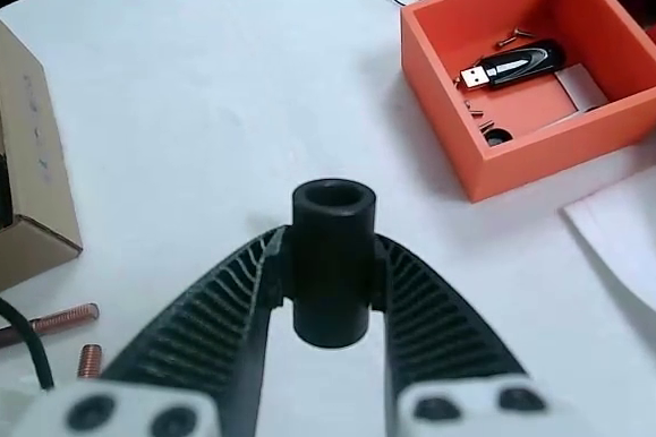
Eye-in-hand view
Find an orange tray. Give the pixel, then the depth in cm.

(564, 136), 23.5 centimeters

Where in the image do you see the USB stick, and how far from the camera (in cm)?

(513, 67), 29.1 centimeters

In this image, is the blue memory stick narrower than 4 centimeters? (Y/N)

I don't see the blue memory stick anywhere in the frame.

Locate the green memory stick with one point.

I can't answer that: there isn't a green memory stick in the photo.

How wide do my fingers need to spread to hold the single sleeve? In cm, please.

approximately 2.4 centimeters

